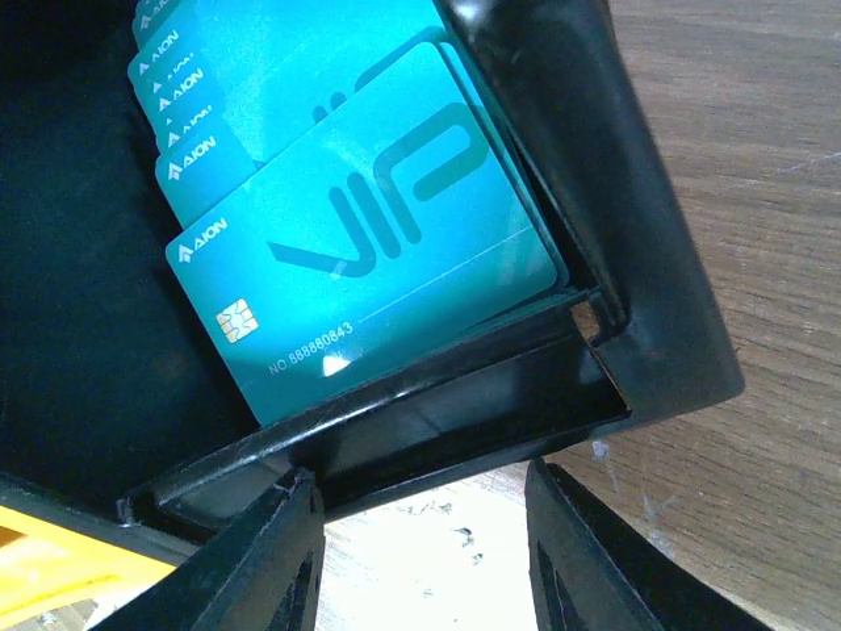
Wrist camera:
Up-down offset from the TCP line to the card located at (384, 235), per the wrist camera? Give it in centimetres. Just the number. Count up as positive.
3.9
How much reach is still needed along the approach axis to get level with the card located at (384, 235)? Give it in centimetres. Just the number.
3.6
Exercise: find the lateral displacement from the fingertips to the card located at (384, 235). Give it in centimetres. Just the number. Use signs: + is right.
-0.9
